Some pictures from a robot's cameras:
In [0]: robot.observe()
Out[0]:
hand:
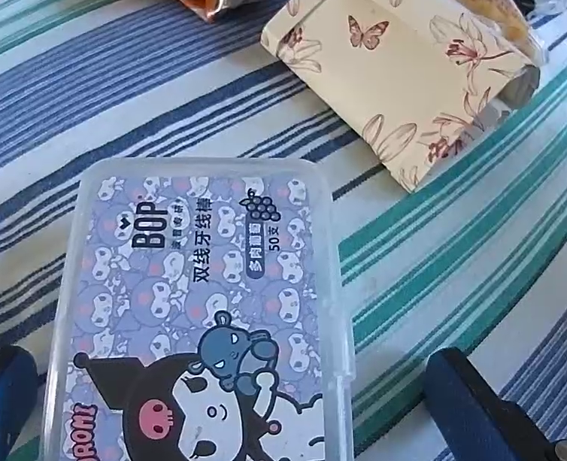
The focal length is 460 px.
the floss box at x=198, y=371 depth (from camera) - 3.3 inches
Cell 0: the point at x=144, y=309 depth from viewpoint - 3.5 inches
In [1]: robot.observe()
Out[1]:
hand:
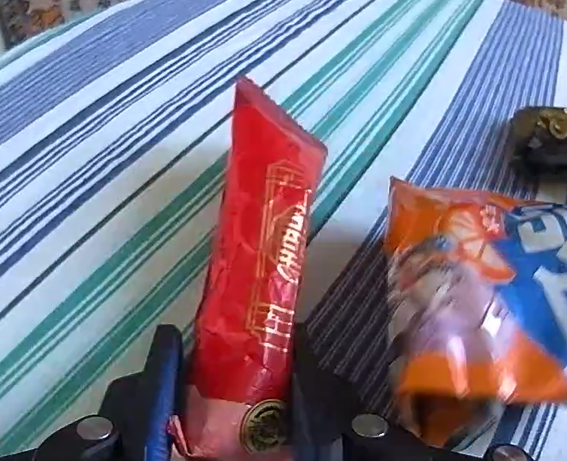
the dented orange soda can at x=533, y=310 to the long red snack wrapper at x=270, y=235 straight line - 2.5 inches
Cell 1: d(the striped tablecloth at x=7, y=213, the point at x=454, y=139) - 7.1 inches
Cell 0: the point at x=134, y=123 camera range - 5.8 inches
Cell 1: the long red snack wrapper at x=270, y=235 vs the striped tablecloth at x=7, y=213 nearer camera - The long red snack wrapper
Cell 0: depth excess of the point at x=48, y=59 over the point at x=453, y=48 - 1.3 inches
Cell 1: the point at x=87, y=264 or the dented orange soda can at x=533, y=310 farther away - The point at x=87, y=264
